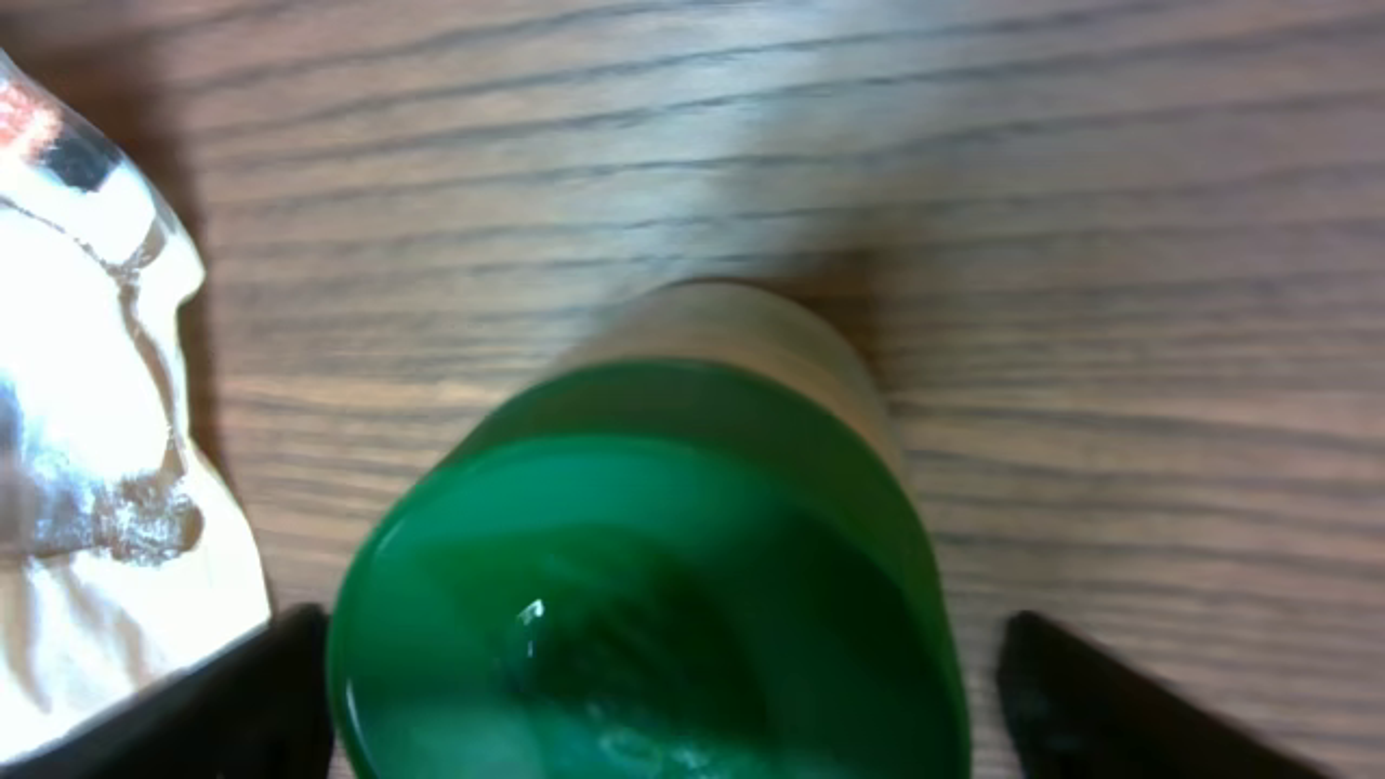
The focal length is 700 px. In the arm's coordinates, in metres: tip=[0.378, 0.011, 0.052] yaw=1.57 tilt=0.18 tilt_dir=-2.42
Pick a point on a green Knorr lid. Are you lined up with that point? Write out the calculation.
Green Knorr lid: at (641, 598)
Where the gripper would land: (720, 467)
Offset right in the image ≈ -0.002 m
Offset up in the image ≈ 0.023 m, after correcting for the viewing angle (in raw pixels, the point is below the landing spot)
Image right, in the arm's axes = (cos(yaw), sin(yaw)) = (cos(1.57), sin(1.57)) = (0.001, 1.000)
Image up, in the arm's axes = (-sin(yaw), cos(yaw)) = (-1.000, 0.001)
Move = offset right × image right + offset up × image up = -0.002 × (0.001, 1.000) + 0.023 × (-1.000, 0.001) = (-0.023, -0.002) m
Goal = tip + move = (0.378, 0.011) + (-0.023, -0.002) = (0.355, 0.009) m
Length of the move = √((-0.023)² + (-0.002)²) = 0.023 m
Lined up (within 0.02 m)? 0.023 ≥ 0.02, so no
